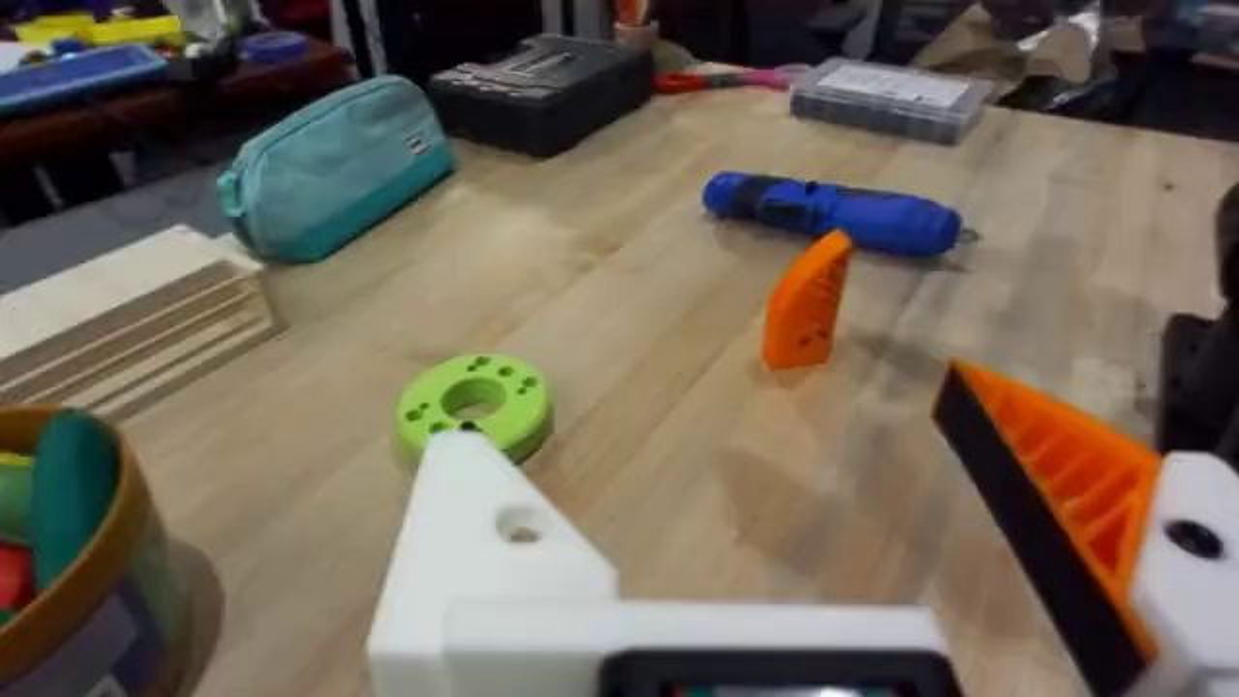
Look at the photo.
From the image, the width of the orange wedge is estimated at 41 millimeters.
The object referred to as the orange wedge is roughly 85 millimeters long.
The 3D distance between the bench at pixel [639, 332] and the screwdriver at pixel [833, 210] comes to 196 millimeters.
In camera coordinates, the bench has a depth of 492 millimeters.
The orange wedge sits 426 millimeters from the camera.
